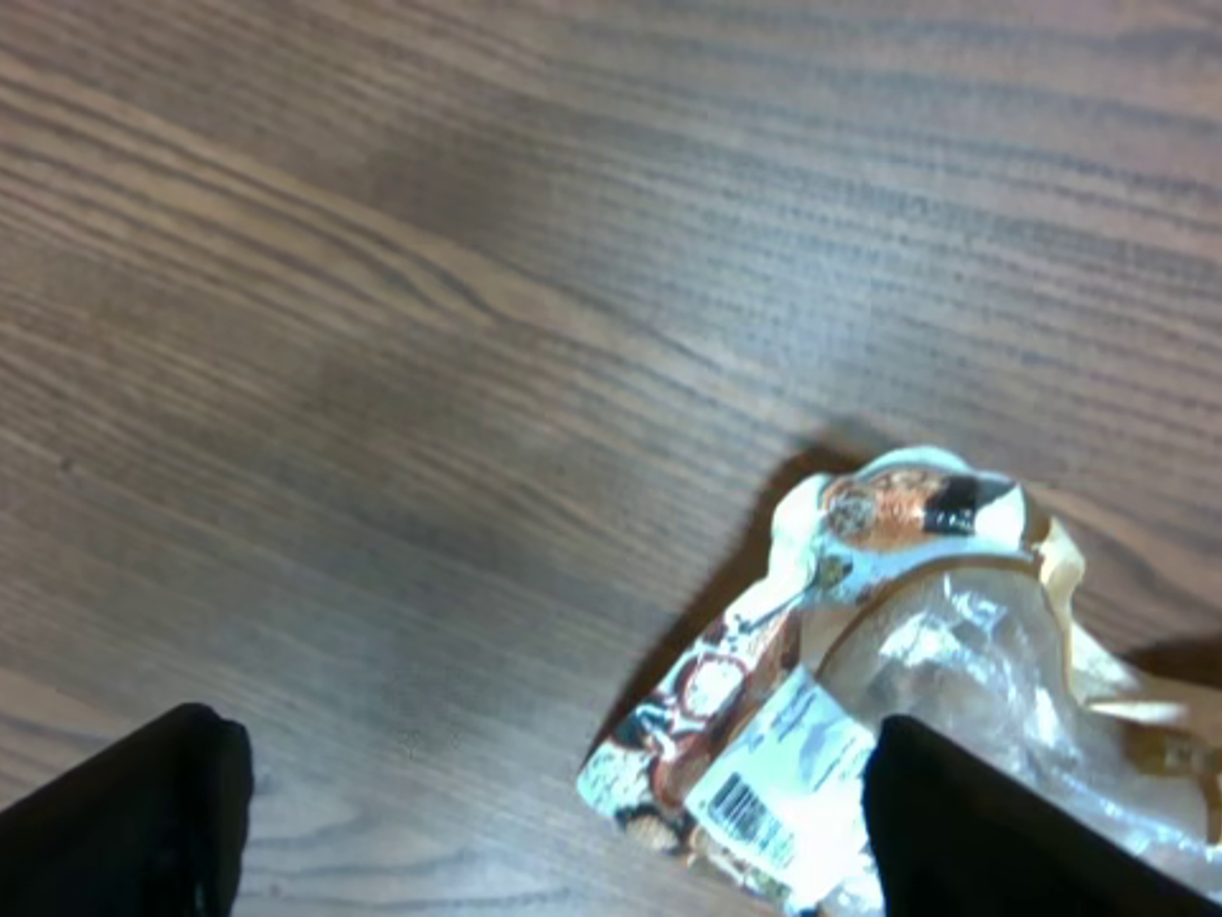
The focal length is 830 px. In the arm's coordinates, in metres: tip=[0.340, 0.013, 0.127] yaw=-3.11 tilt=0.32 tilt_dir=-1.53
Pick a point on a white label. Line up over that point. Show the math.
White label: at (775, 801)
Spot straight below the gripper: (546, 518)
Offset right in the picture ≈ 0.062 m
Offset up in the picture ≈ -0.073 m
Picture right, in the arm's axes = (cos(yaw), sin(yaw)) = (cos(-3.11), sin(-3.11)) = (-1.000, -0.032)
Picture up, in the arm's axes = (-sin(yaw), cos(yaw)) = (0.032, -1.000)
Move = offset right × picture right + offset up × picture up = 0.062 × (-1.000, -0.032) + (-0.073) × (0.032, -1.000) = (-0.064, 0.071) m
Target = tip + move = (0.340, 0.013) + (-0.064, 0.071) = (0.276, 0.084) m
Length of the move = √((-0.064)² + 0.071²) = 0.096 m
Lined up before moving (within 0.02 m)? 0.096 ≥ 0.02, so no
